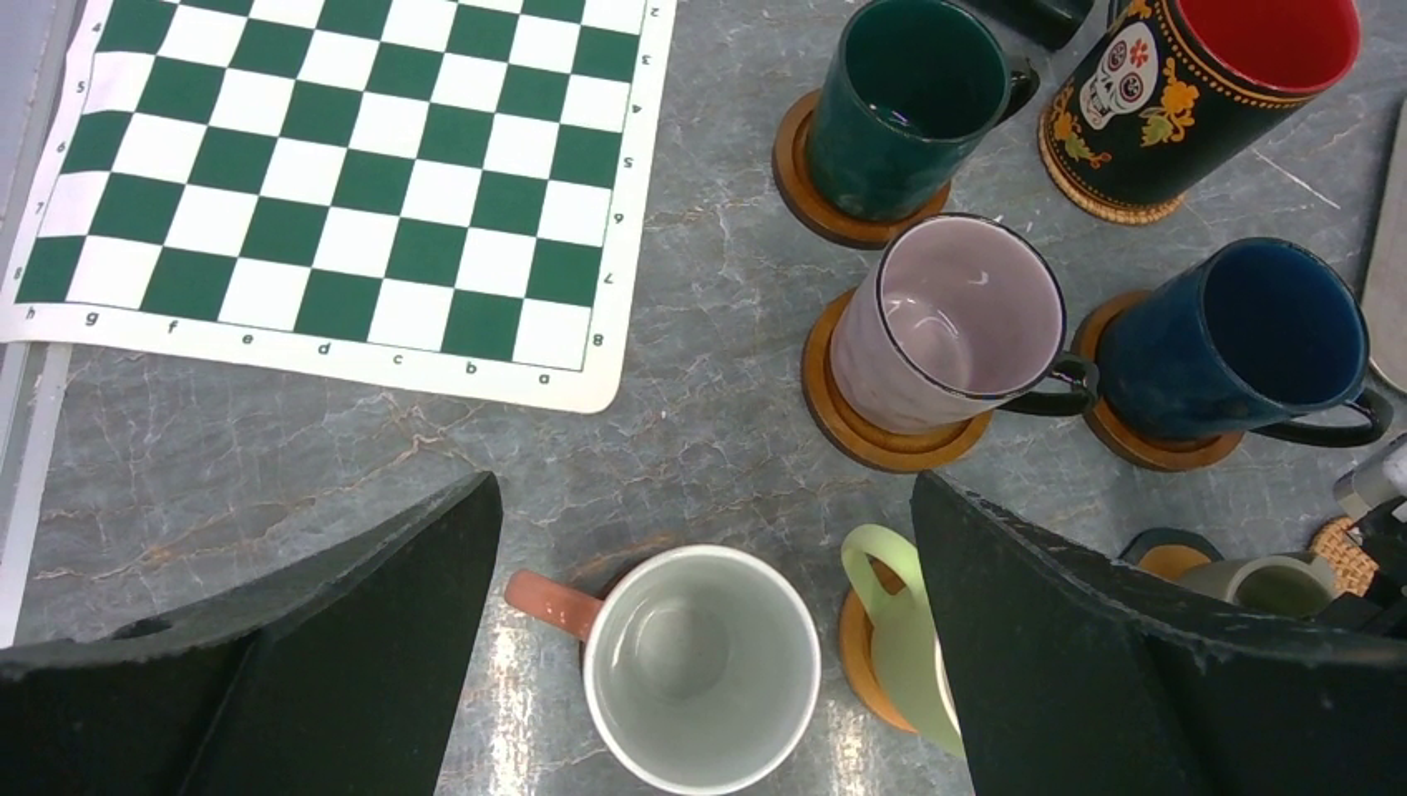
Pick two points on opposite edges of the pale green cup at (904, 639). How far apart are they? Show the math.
Real size ~ 8.6 cm
Opposite edges: (870, 525), (934, 741)
Apparent size = sqrt((934 - 870)**2 + (741 - 525)**2) = 225 px
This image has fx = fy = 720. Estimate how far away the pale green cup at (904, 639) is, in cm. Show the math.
Depth = focal length * real size / apparent size = 720 * 8.6 / 225 = 27.5 cm
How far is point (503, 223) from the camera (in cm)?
39.6
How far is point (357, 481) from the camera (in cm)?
34.9
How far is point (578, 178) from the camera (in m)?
0.41
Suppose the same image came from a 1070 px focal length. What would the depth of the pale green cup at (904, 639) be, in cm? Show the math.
Depth = focal length * real size / apparent size = 1070 * 8.6 / 225 = 40.9 cm
